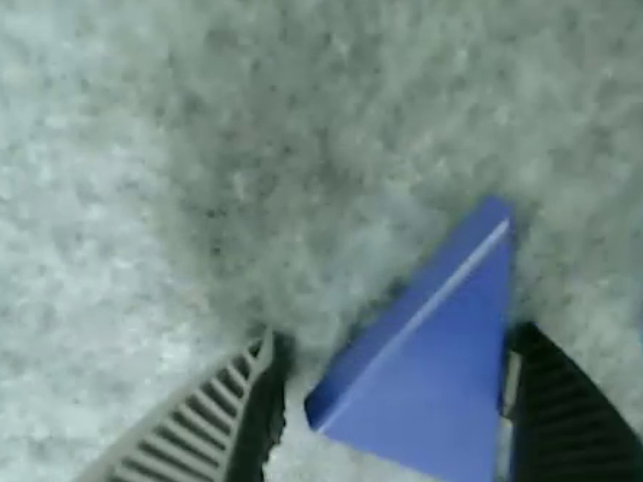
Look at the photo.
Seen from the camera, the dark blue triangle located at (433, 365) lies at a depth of 10.6 cm.
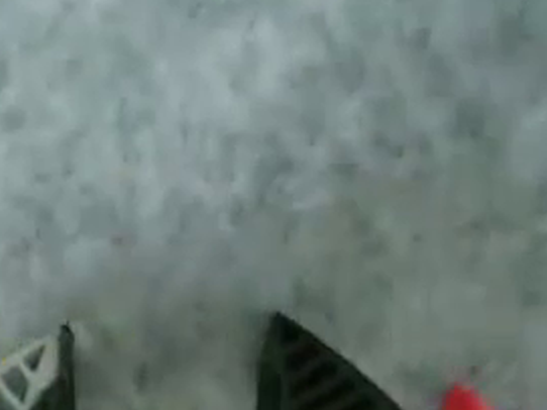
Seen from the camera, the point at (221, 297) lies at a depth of 12.3 cm.
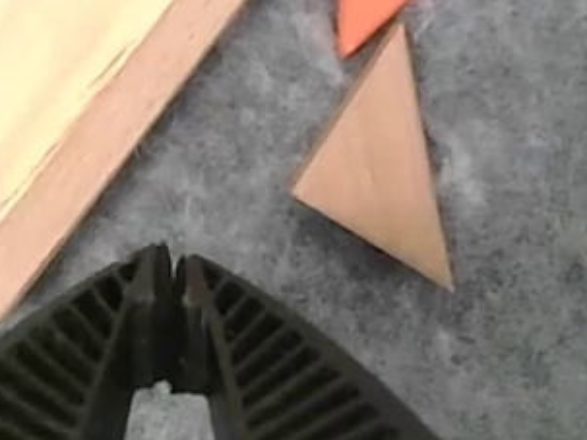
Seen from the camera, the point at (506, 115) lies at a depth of 16.4 cm.
